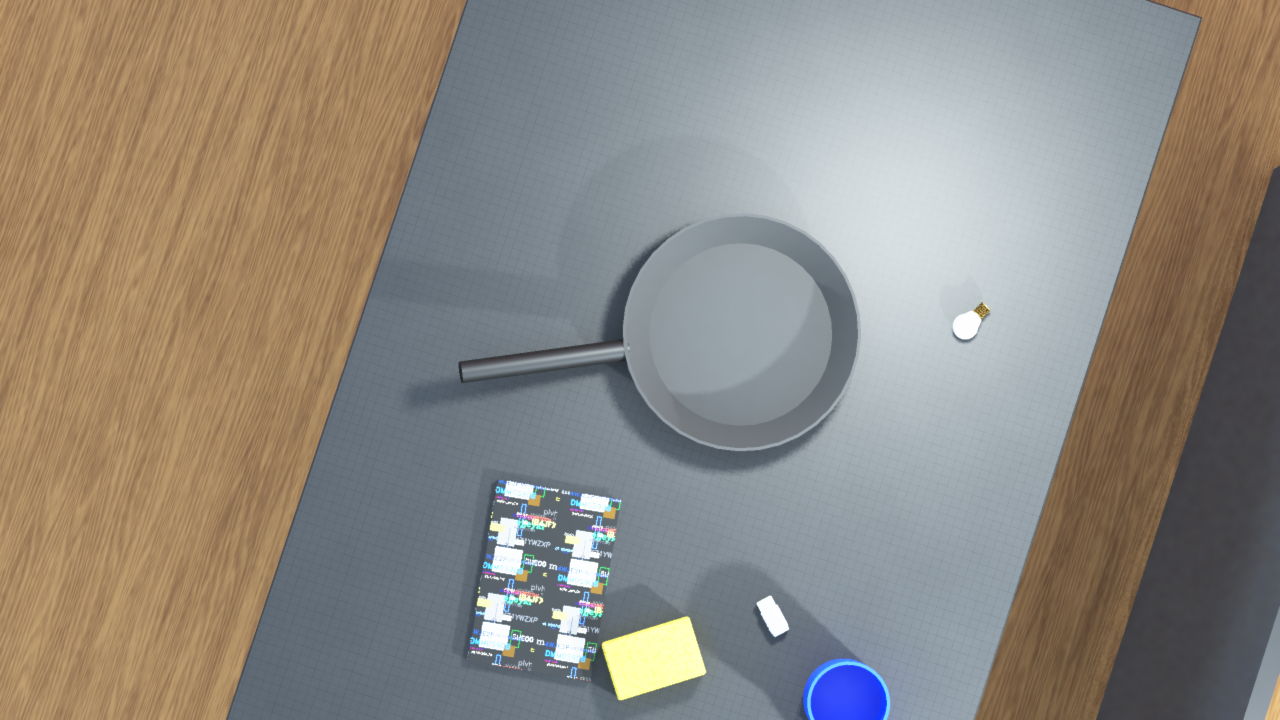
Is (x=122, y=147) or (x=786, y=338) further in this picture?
(x=122, y=147)

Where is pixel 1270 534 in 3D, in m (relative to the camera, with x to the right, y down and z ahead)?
(0.648, 0.179, 3.757)

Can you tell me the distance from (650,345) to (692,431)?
10.3 cm

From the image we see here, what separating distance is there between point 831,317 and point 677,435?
0.197m

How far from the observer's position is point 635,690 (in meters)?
3.671

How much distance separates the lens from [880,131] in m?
3.735

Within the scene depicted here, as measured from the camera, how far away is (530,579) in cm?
370.2

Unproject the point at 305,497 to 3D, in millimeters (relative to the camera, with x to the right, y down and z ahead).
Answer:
(-340, 140, 3717)

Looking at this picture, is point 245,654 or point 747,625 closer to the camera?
point 747,625

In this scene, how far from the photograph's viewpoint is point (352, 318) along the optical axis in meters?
4.621

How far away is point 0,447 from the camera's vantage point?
15.135 feet

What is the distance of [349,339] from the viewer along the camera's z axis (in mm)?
4620

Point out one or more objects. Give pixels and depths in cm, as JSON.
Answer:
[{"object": "plug", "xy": [772, 616], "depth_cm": 369.5}, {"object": "bulb", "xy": [969, 322], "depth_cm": 370.1}]

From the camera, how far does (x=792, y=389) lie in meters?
3.718

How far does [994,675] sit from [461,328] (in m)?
1.157

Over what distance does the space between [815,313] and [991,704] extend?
3.384 ft

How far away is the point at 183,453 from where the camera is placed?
4613 mm
